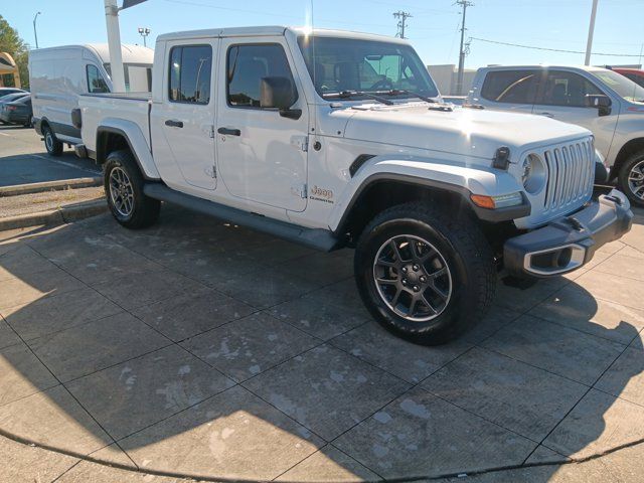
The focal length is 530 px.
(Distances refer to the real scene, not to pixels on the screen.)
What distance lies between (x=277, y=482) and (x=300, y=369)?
0.95m

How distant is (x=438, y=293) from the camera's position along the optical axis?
3.45 metres

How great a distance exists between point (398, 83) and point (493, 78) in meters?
4.63

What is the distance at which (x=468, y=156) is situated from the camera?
3.22 meters

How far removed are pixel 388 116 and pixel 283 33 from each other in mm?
1166

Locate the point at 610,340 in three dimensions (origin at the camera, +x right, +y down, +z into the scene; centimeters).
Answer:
(203, 70, 370)

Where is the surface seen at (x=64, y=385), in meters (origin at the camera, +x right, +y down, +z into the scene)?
(-1.52, 0.85, 3.11)

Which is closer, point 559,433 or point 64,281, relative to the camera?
point 559,433

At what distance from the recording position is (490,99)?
28.0 ft

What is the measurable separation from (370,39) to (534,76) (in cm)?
462

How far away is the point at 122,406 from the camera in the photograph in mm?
2924

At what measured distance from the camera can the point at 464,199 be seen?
3.18 metres

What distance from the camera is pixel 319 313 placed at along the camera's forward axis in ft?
13.4

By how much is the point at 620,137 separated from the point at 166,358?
284 inches

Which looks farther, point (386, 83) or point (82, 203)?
point (82, 203)

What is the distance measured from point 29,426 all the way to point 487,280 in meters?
2.70

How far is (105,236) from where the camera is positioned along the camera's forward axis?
5.98 meters

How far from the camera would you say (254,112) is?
436 cm

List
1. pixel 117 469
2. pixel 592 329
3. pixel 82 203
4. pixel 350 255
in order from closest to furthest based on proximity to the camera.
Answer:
pixel 117 469, pixel 592 329, pixel 350 255, pixel 82 203

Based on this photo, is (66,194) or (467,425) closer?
(467,425)

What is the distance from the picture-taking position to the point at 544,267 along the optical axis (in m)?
3.20

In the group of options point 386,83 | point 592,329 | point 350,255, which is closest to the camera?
point 592,329

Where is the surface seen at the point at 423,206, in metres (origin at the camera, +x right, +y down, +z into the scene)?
(0.66, -0.23, 3.45)
